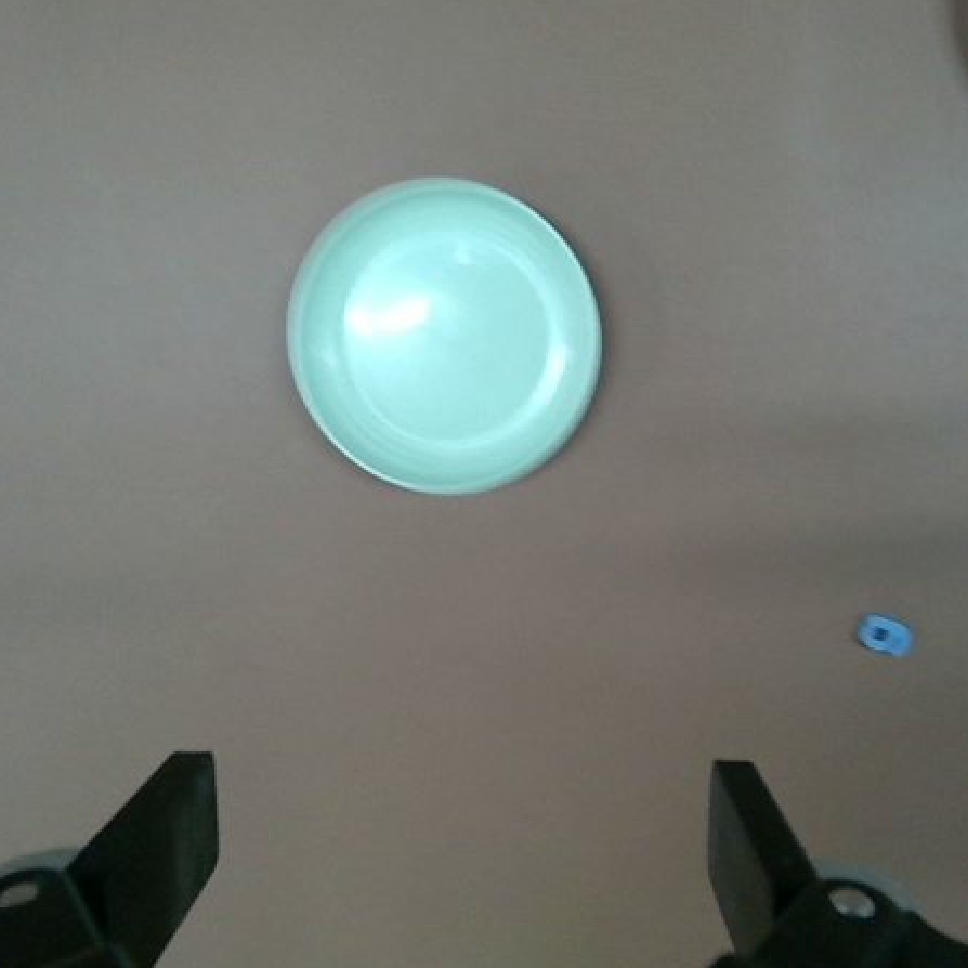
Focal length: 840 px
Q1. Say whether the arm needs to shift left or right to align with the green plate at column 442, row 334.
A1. Left, that's it.

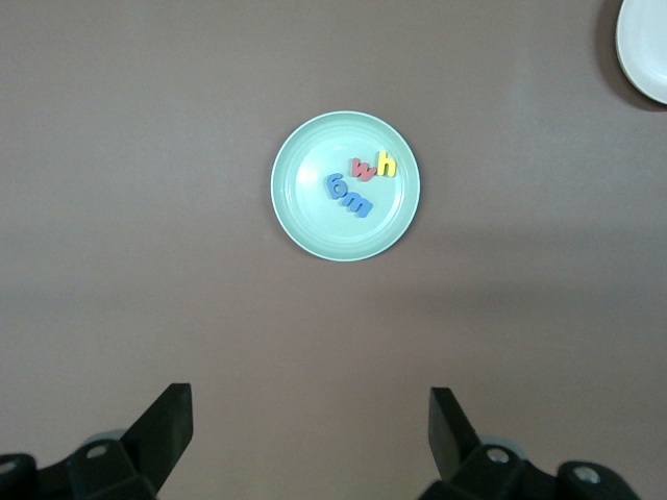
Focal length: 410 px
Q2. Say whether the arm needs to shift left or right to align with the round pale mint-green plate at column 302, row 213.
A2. Left, that's it.

